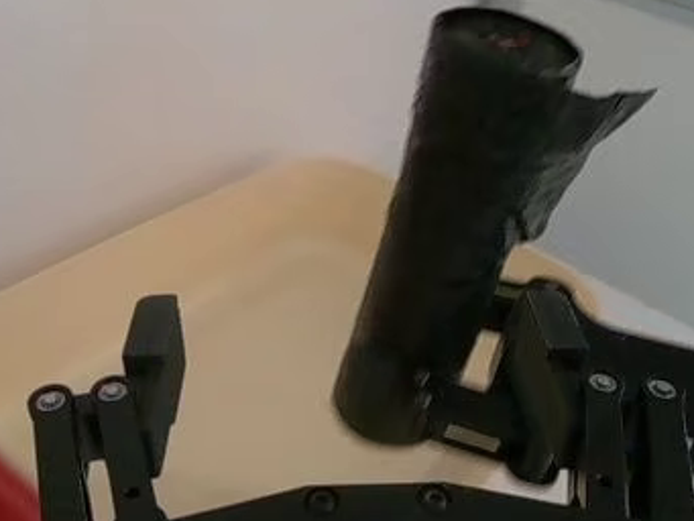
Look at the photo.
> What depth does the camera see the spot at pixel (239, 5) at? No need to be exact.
about 20 inches
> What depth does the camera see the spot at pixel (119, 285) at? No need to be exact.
about 19 inches
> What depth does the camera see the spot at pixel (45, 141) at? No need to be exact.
about 17 inches
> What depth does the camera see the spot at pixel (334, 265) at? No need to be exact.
about 25 inches
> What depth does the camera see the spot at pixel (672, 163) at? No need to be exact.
about 31 inches
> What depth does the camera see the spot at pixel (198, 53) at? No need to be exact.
about 20 inches
